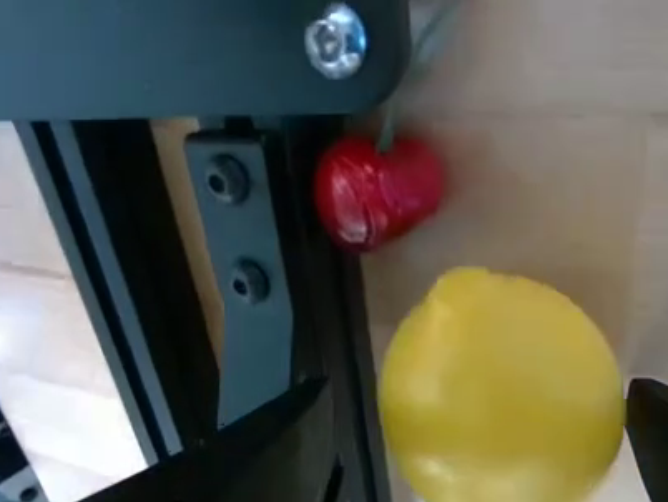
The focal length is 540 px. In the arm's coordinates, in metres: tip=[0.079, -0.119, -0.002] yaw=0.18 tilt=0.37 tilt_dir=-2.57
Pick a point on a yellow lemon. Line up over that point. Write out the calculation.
Yellow lemon: at (499, 399)
Going straight down, the gripper lands at: (464, 398)
Offset right in the picture ≈ 0.009 m
Offset up in the picture ≈ 0.012 m
Picture right, in the arm's axes = (cos(yaw), sin(yaw)) = (cos(0.18), sin(0.18)) = (0.984, 0.179)
Picture up, in the arm's axes = (-sin(yaw), cos(yaw)) = (-0.179, 0.984)
Move = offset right * picture right + offset up * picture up = 0.009 * (0.984, 0.179) + 0.012 * (-0.179, 0.984) = (0.007, 0.013) m
Target = tip + move = (0.079, -0.119) + (0.007, 0.013) = (0.086, -0.106) m
Length of the move = sqrt(0.007^2 + 0.013^2) = 0.015 m
Lined up already (within 0.02 m)? 0.015 < 0.02, so yes
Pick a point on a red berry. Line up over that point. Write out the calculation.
Red berry: at (378, 187)
Going straight down, the gripper lands at: (464, 398)
Offset right in the picture ≈ -0.018 m
Offset up in the picture ≈ 0.043 m
Picture right, in the arm's axes = (cos(yaw), sin(yaw)) = (cos(0.18), sin(0.18)) = (0.984, 0.179)
Picture up, in the arm's axes = (-sin(yaw), cos(yaw)) = (-0.179, 0.984)
Move = offset right * picture right + offset up * picture up = -0.018 * (0.984, 0.179) + 0.043 * (-0.179, 0.984) = (-0.025, 0.039) m
Target = tip + move = (0.079, -0.119) + (-0.025, 0.039) = (0.054, -0.080) m
Length of the move = sqrt((-0.025)^2 + 0.039^2) = 0.046 m
Lined up already (within 0.02 m)? 0.046 >= 0.02, so no
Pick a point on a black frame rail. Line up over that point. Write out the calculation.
Black frame rail: at (211, 216)
Going straight down, the gripper lands at: (464, 398)
Offset right in the picture ≈ -0.049 m
Offset up in the picture ≈ 0.036 m
Picture right, in the arm's axes = (cos(yaw), sin(yaw)) = (cos(0.18), sin(0.18)) = (0.984, 0.179)
Picture up, in the arm's axes = (-sin(yaw), cos(yaw)) = (-0.179, 0.984)
Move = offset right * picture right + offset up * picture up = -0.049 * (0.984, 0.179) + 0.036 * (-0.179, 0.984) = (-0.055, 0.027) m
Target = tip + move = (0.079, -0.119) + (-0.055, 0.027) = (0.024, -0.092) m
Length of the move = sqrt((-0.055)^2 + 0.027^2) = 0.061 m
Lined up already (within 0.02 m)? 0.061 >= 0.02, so no
